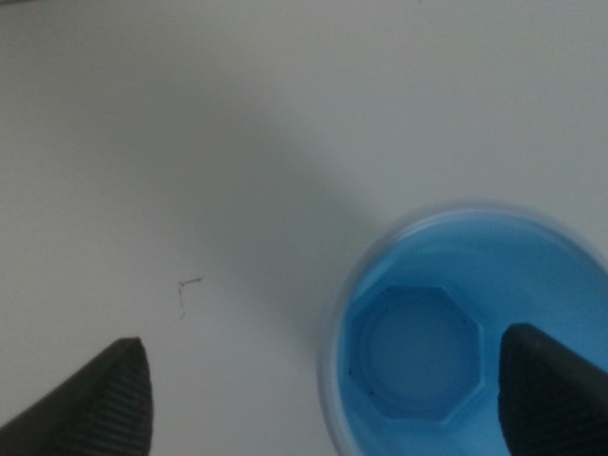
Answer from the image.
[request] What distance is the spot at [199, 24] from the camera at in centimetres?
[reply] It's 22.1 cm away.
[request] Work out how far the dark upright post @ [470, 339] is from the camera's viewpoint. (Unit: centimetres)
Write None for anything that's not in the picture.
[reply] None
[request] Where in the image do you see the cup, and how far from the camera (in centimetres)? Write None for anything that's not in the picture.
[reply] [481, 336], 19.5 cm
